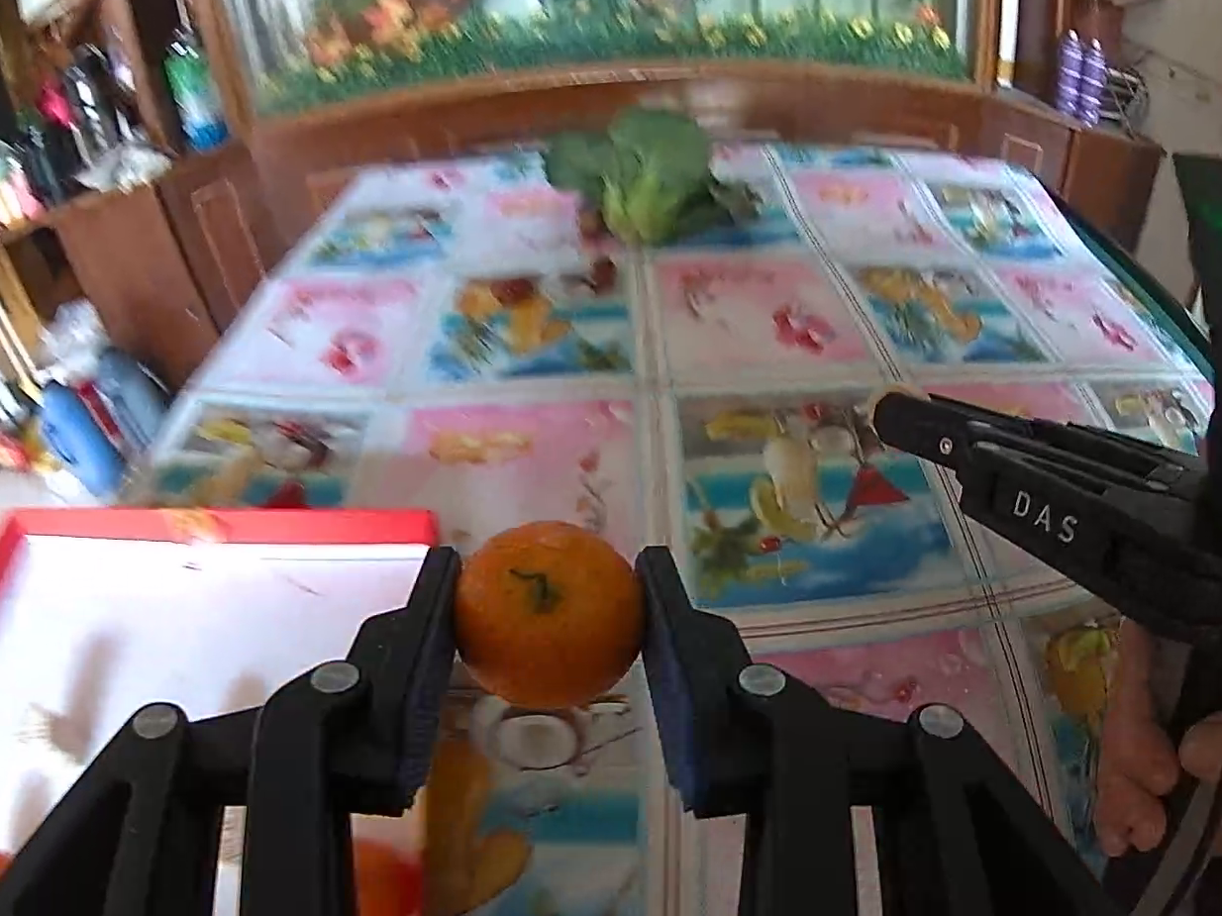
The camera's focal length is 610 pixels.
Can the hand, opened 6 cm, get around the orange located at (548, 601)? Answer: yes
